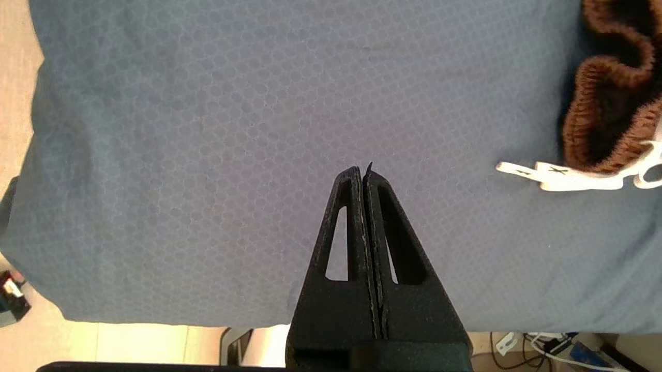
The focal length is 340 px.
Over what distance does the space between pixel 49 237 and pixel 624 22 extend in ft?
1.447

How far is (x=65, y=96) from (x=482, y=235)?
1.065 ft

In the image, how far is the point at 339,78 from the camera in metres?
0.225

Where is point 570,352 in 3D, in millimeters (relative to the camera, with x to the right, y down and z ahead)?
(878, 599, 1219)

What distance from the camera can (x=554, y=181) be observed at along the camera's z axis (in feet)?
0.977

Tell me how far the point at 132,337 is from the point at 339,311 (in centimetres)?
96.7

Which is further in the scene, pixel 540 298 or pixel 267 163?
pixel 540 298

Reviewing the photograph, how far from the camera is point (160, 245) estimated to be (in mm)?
224

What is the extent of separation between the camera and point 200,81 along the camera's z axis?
7.81 inches

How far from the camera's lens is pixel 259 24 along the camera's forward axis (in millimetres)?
200

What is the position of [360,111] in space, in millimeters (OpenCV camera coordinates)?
(20, -55, 236)

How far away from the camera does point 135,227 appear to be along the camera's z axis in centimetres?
21.6

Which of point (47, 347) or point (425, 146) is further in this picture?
point (47, 347)

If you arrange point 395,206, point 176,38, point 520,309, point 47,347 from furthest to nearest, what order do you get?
point 47,347, point 520,309, point 176,38, point 395,206

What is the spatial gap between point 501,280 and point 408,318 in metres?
0.309

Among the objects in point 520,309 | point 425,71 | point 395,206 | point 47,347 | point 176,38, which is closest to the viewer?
point 395,206

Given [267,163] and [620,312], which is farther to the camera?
[620,312]

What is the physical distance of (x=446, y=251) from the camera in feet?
0.975

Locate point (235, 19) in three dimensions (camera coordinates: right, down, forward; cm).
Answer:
(-5.6, -9.9, 19.5)

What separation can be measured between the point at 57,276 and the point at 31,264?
16 millimetres

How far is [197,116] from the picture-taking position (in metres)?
0.203

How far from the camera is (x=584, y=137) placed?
283mm

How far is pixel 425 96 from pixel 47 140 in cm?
25.0
